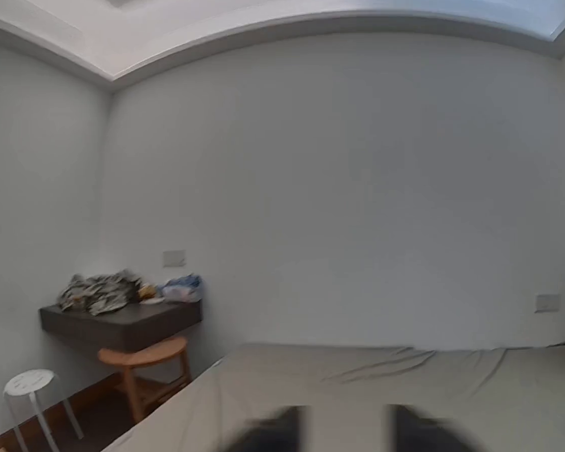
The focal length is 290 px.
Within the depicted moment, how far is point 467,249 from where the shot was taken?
4.042 feet

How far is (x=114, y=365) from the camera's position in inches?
39.82

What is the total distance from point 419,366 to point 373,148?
1.106 m

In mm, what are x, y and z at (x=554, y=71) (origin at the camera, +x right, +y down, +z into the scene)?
(1605, -1136, 1106)

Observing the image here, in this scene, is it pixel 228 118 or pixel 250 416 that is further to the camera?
pixel 228 118

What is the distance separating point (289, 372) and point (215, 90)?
1695 mm

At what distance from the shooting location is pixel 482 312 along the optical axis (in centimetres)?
117.5

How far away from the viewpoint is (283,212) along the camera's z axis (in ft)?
5.066

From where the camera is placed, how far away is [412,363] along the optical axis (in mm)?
1098

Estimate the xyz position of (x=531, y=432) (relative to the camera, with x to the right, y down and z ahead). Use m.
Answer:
(0.714, 0.581, 0.453)

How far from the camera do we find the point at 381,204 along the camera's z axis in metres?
1.387

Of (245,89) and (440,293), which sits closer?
(440,293)

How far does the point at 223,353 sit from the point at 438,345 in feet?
4.133

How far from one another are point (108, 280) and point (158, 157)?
842 mm

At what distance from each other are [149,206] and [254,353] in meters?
1.183

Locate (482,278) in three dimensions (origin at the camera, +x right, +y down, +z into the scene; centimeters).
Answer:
(100.3, 23.6, 119.3)

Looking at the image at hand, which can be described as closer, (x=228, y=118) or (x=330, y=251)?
(x=330, y=251)

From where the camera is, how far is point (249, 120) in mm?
1654

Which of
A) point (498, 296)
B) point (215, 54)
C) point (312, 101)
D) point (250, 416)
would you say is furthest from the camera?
point (215, 54)

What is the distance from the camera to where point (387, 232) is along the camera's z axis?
136.8cm

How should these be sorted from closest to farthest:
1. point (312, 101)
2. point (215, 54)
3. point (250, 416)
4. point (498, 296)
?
point (250, 416) < point (498, 296) < point (312, 101) < point (215, 54)

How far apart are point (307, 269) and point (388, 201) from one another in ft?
1.791

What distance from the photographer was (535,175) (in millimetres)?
1134
